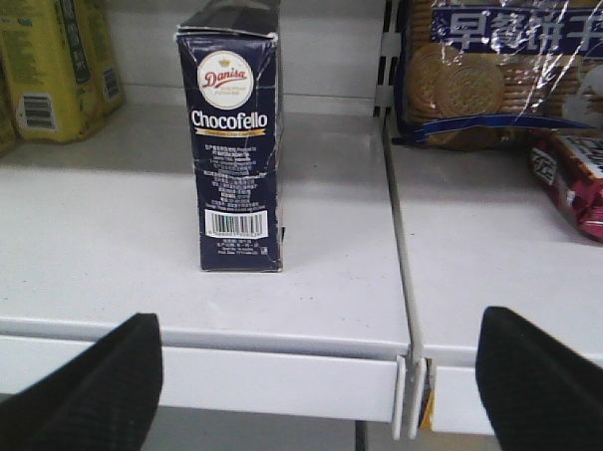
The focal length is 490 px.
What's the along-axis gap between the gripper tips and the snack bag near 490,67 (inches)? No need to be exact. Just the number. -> 12
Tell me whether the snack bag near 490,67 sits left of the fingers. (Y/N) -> N
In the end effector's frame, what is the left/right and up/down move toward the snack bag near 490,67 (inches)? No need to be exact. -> right 5, up 2
